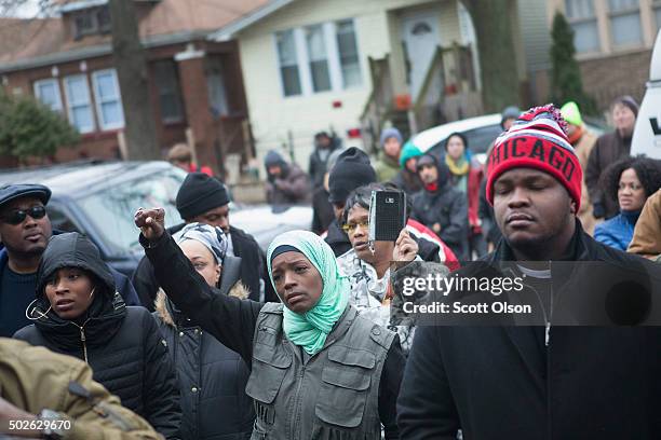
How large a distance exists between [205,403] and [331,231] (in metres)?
2.23

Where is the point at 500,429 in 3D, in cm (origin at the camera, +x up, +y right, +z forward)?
(-62, 50, 296)

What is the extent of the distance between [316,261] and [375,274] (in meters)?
0.96

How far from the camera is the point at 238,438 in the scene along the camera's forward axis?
15.4ft

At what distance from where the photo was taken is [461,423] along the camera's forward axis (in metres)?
3.07

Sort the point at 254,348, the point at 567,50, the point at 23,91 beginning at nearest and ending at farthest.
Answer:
the point at 254,348, the point at 567,50, the point at 23,91

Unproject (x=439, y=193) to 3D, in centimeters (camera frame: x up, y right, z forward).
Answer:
(27, 113, 1044)

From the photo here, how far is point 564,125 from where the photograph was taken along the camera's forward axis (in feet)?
10.9

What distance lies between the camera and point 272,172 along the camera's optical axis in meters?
14.0

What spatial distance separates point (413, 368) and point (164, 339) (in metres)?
2.00

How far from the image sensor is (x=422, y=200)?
1045cm

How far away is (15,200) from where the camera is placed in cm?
551

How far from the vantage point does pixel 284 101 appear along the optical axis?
3048 centimetres

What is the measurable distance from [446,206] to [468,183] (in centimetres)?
211

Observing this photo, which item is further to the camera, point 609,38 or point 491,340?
point 609,38

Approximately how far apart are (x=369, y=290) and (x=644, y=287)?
2217 mm

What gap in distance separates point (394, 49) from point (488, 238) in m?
18.0

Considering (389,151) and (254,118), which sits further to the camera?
(254,118)

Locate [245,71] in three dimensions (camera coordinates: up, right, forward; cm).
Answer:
(457, -261, 3091)

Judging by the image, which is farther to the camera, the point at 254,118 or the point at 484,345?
the point at 254,118

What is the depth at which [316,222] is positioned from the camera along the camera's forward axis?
9156 millimetres

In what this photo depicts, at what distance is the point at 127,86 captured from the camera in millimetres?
19500

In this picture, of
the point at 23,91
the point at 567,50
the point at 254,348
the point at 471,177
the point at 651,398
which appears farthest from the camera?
the point at 23,91
